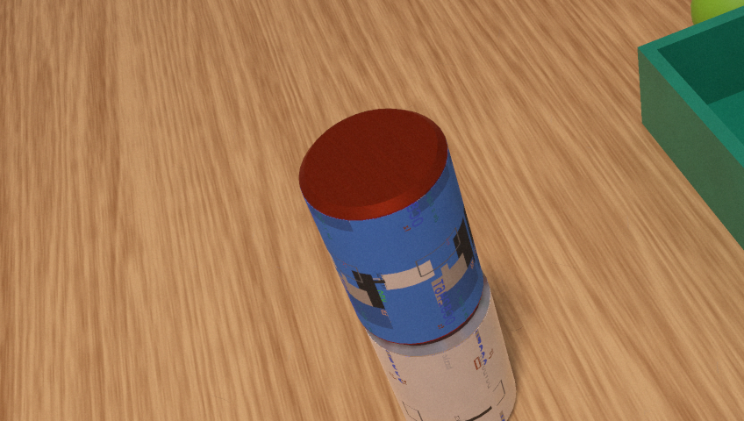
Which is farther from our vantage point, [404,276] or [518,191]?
[518,191]

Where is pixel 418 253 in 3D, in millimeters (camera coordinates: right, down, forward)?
(22, 21, 443)

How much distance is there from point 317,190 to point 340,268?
5.1 centimetres

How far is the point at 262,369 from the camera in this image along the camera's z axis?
652 millimetres

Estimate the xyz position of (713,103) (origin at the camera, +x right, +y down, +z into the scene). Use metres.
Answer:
(0.261, -0.082, 0.709)

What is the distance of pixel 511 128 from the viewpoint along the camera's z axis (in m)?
0.75

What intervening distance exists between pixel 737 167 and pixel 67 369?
494 mm

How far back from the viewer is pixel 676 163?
0.68 m

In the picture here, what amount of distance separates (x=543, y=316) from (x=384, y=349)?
0.16 meters

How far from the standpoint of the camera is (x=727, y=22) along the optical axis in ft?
2.16

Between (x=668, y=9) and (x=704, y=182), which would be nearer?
(x=704, y=182)

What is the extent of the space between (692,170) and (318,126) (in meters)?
0.32

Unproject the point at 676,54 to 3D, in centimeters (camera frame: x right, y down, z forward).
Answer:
(21.9, -11.2, 66.7)

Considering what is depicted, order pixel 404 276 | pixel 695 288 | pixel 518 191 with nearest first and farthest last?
pixel 404 276 → pixel 695 288 → pixel 518 191

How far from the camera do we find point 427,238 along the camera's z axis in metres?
0.44

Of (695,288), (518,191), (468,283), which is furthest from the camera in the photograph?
(518,191)

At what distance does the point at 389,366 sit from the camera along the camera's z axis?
1.714ft

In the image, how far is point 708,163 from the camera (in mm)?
619

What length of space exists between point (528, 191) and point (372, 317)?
255 mm

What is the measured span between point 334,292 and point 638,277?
215 millimetres

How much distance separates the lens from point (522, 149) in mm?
732

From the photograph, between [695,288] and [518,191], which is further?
[518,191]

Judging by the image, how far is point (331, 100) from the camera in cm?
83.6
